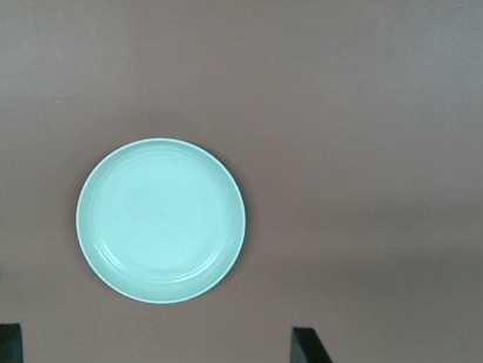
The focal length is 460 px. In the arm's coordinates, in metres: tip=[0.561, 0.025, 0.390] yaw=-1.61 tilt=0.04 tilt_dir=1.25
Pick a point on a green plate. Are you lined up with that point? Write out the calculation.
Green plate: at (161, 221)
Where the gripper would land: (191, 187)
Error right in the image ≈ -0.037 m
Error up in the image ≈ -0.042 m
Image right, in the arm's axes = (cos(yaw), sin(yaw)) = (cos(-1.61), sin(-1.61)) = (-0.039, -0.999)
Image up, in the arm's axes = (-sin(yaw), cos(yaw)) = (0.999, -0.039)
Move = error right · image right + error up · image up = -0.037 · (-0.039, -0.999) + (-0.042) · (0.999, -0.039) = (-0.041, 0.039) m
New position = tip + move = (0.561, 0.025) + (-0.041, 0.039) = (0.520, 0.064) m
Length of the move = √((-0.041)² + 0.039²) = 0.057 m
Lined up (within 0.02 m)? 0.057 ≥ 0.02, so no
